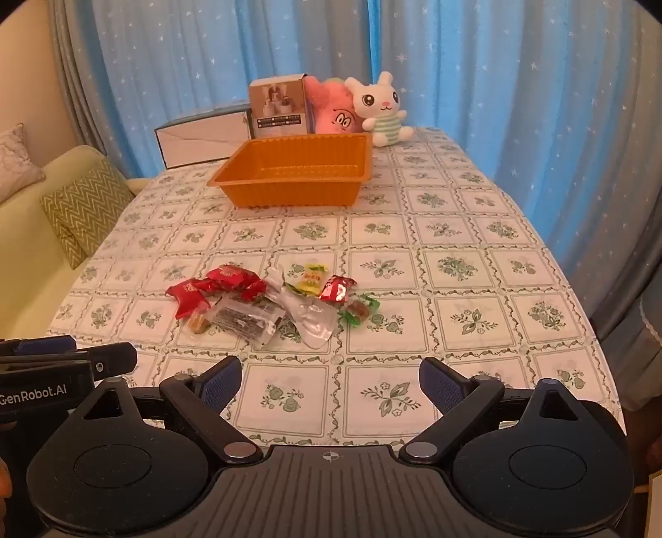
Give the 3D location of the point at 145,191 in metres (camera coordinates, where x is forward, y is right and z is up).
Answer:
(0.650, -0.462, 0.236)

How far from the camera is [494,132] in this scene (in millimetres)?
806

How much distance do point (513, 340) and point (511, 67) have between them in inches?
33.71

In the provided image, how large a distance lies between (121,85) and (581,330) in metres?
1.740

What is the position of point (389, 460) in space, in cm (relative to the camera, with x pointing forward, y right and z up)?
(5.4, 1.2, -3.5)

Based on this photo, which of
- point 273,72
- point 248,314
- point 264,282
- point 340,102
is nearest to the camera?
point 248,314

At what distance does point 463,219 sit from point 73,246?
1453 millimetres

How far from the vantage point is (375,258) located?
0.409m

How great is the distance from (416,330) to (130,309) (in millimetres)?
384

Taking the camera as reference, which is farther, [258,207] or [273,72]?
[273,72]

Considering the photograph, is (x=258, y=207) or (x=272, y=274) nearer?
(x=272, y=274)

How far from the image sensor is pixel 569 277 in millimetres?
1039

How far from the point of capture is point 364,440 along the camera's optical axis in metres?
0.244

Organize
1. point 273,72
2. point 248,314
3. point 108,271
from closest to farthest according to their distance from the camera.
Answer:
point 248,314 → point 108,271 → point 273,72

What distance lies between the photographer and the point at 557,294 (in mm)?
329

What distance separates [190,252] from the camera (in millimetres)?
457

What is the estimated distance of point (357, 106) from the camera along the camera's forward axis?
2.094 feet

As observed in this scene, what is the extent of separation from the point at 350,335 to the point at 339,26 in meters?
0.846

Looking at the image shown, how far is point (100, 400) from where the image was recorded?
6.5cm

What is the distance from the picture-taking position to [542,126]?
0.676m

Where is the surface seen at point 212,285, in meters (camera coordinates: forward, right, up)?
(0.369, -0.147, 0.001)

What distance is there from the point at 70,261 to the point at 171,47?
100.2 centimetres

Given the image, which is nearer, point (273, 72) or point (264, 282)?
point (264, 282)
